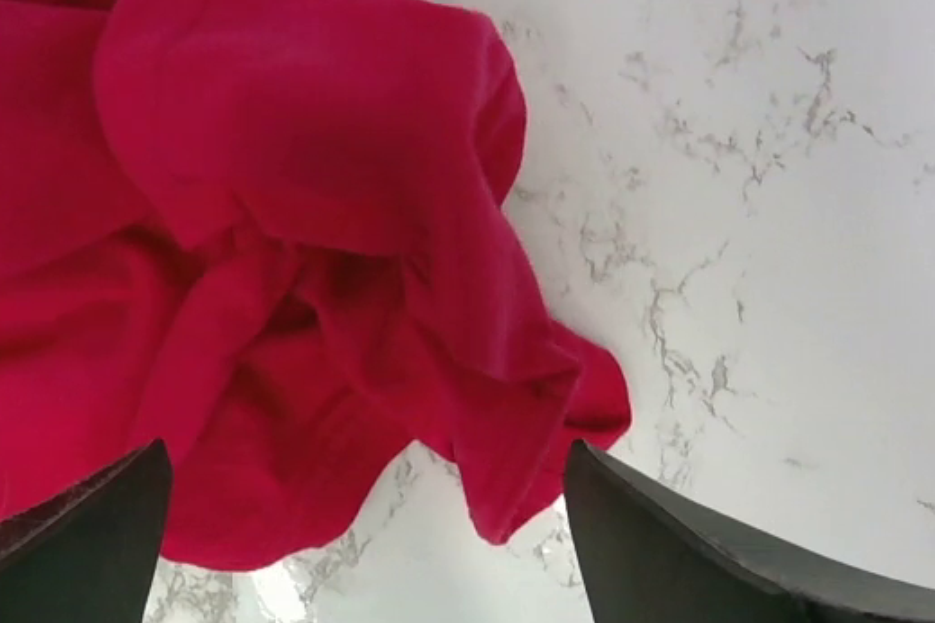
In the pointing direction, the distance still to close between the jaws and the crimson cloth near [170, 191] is 7.2 centimetres.
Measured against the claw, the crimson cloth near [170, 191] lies left.
